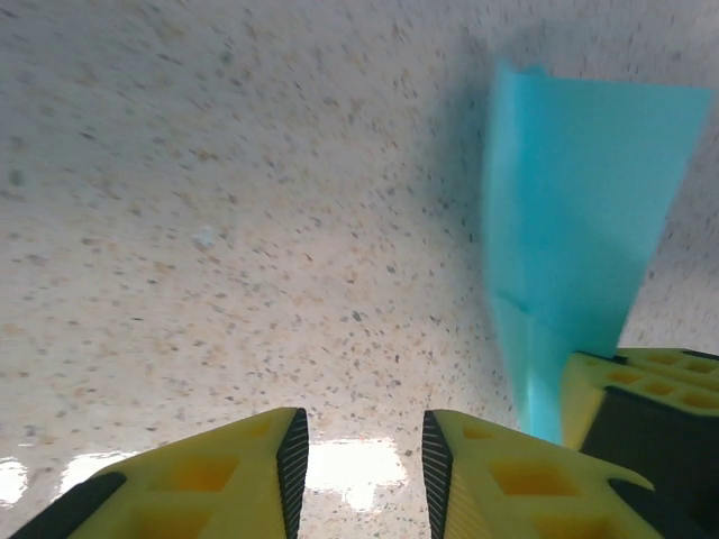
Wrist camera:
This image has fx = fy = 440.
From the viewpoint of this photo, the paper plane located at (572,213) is 0.171 metres away.
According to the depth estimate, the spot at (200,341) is 0.174 metres from the camera.
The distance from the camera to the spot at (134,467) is 0.065 metres.
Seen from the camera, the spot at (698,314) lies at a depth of 0.281 metres.
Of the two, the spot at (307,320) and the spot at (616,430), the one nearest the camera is the spot at (616,430).
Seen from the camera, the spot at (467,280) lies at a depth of 0.216 metres.
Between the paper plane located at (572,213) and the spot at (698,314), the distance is 0.183 metres.
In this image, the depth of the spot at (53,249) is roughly 0.154 metres.
